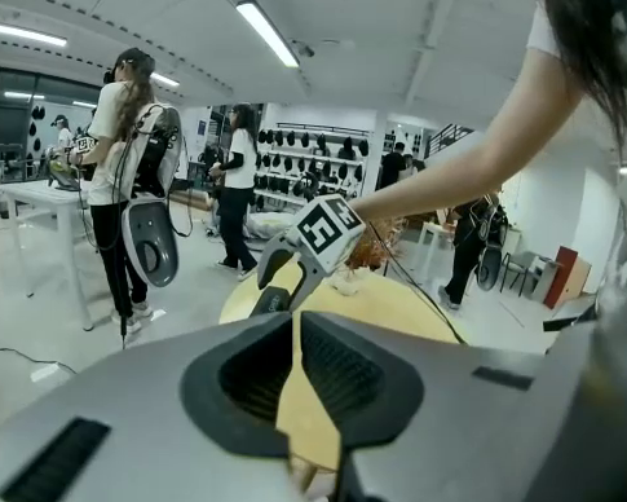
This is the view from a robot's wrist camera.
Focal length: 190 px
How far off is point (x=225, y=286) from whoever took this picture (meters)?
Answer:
Point (x=225, y=286) sits about 1.689 meters away.
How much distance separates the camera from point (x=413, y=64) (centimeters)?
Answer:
Approximately 168.3 centimeters.
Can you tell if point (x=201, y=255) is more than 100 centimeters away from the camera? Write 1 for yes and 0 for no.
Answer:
1
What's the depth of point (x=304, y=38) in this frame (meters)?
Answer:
It's roughly 1.544 meters from the lens.
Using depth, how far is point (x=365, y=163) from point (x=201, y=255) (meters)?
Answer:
Around 2.667 meters, point to point.
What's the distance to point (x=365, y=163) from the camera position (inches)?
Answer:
Around 110.7 inches.
